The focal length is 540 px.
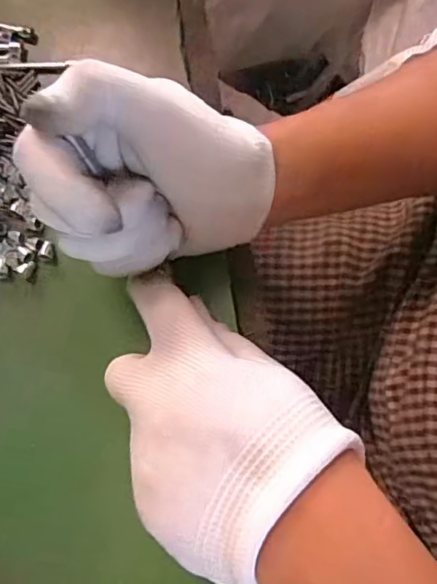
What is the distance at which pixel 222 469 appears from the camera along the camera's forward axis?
204 millimetres

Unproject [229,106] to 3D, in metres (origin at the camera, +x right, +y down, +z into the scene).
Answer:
(0.013, -0.209, 0.591)

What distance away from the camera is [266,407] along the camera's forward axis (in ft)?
0.694

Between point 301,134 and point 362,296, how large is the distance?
182 millimetres

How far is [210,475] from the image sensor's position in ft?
0.669

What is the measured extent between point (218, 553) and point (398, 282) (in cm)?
25.8

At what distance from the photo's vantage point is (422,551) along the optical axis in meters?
0.204

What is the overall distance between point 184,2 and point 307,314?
0.232 metres

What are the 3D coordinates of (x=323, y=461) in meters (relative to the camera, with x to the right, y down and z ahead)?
(0.039, 0.061, 0.203)

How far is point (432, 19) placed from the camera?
0.503 m

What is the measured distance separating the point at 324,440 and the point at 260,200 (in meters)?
0.105

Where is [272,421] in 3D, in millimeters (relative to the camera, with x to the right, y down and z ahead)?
(21, 48, 208)

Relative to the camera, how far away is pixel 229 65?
784 mm

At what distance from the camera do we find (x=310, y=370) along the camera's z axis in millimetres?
426

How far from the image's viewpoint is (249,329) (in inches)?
16.38

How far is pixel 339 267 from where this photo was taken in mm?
411
